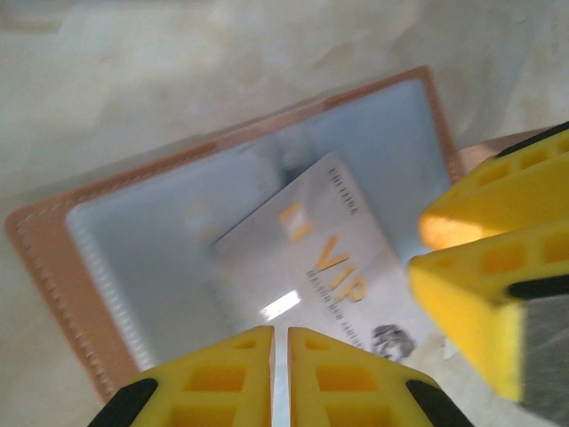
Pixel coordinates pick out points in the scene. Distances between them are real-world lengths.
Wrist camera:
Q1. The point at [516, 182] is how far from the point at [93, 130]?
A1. ~4.9 inches

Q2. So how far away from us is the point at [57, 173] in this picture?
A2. ~3.6 inches

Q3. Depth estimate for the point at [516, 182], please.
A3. ~4.1 inches

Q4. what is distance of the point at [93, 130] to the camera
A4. ~3.8 inches

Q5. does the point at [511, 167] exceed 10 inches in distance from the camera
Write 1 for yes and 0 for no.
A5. 0

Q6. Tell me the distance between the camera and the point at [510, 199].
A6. ~4.3 inches

